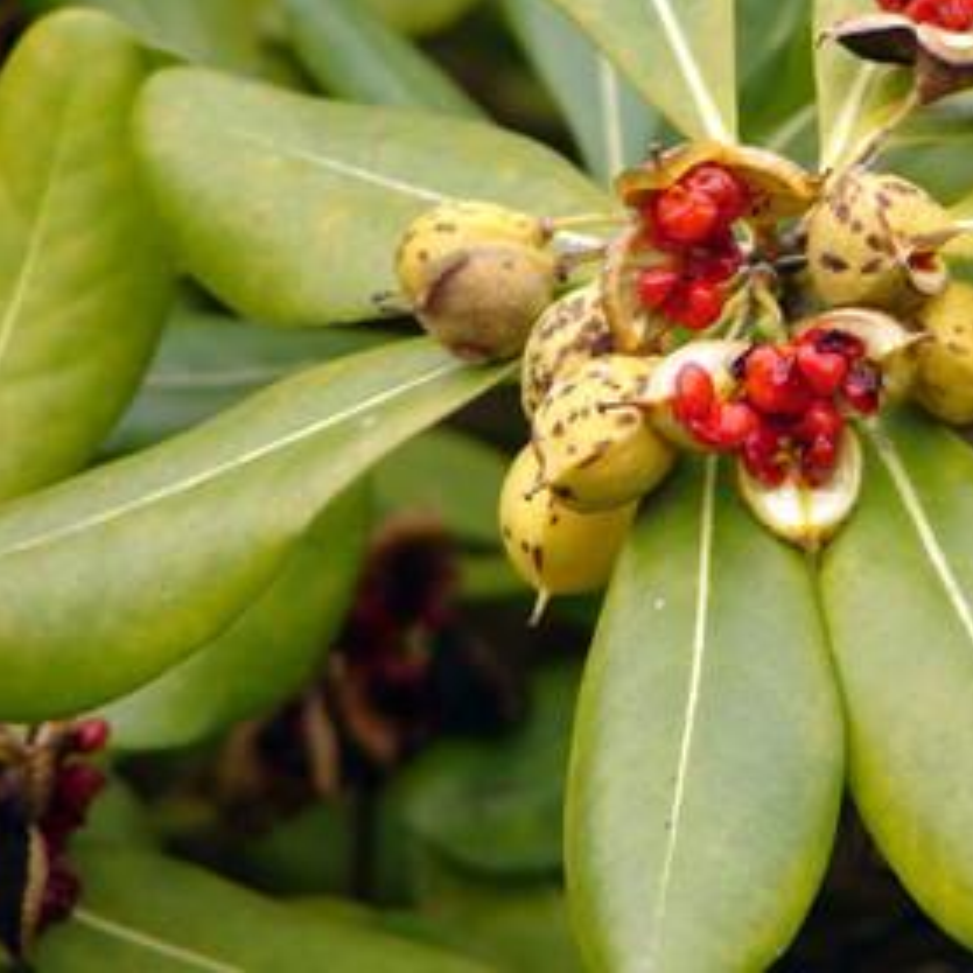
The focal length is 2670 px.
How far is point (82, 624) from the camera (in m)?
0.22
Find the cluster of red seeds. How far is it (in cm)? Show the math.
Pixel: (782, 404)
Endpoints: (687, 428), (880, 379)
Span in pixels = sqrt((880 - 687)^2 + (428 - 379)^2) = 199 px
Real span ≈ 1.6 cm
Distance from the camera = focal length * real span / span in pixels = 2670 * 1.6 / 199 = 21.5 cm
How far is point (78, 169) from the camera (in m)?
0.26
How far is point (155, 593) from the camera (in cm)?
22.1
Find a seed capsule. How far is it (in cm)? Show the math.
Pixel: (558, 533)
Endpoints: (505, 481), (603, 582)
Span in pixels = sqrt((603 - 505)^2 + (582 - 481)^2) = 141 px
Real span ≈ 1.2 cm
Distance from the camera = focal length * real span / span in pixels = 2670 * 1.2 / 141 = 22.7 cm
